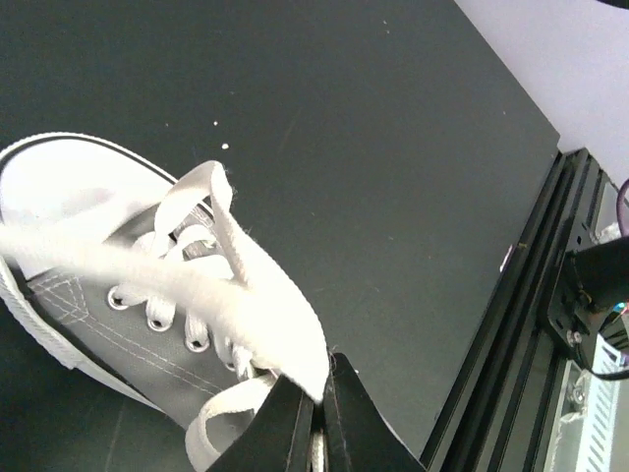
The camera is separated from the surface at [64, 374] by 15.9 centimetres.
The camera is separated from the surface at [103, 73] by 22.1 centimetres.
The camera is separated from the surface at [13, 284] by 14.0 centimetres.
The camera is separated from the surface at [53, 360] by 15.9 centimetres.
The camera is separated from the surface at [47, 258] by 13.9 centimetres.
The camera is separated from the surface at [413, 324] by 27.4 centimetres.
